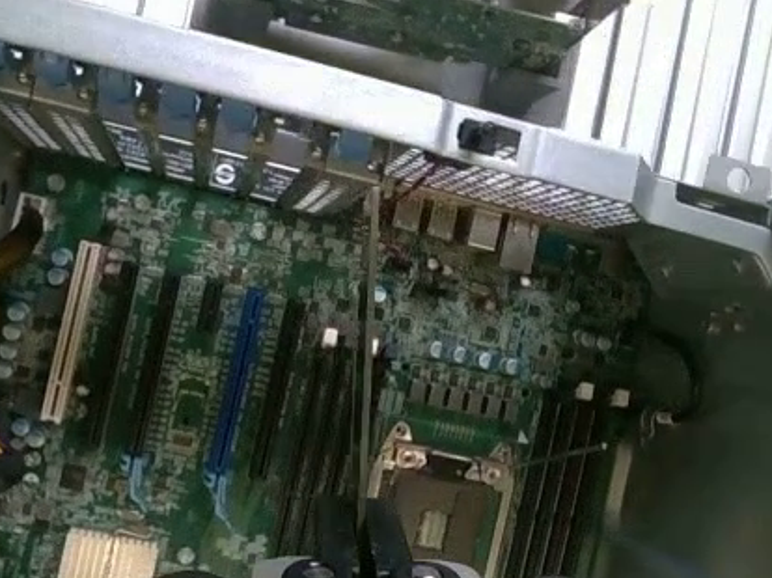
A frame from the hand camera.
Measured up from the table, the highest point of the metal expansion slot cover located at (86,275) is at 0.021 m.
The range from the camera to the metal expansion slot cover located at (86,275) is 0.345 m.
